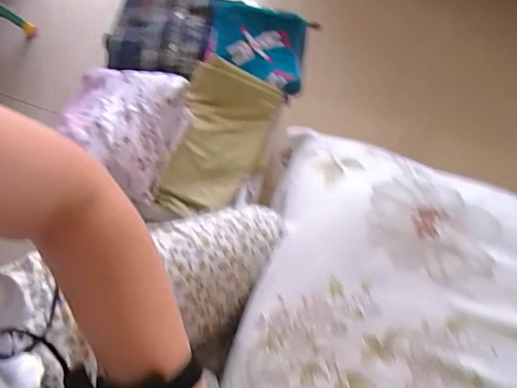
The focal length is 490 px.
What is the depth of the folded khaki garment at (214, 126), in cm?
82.2
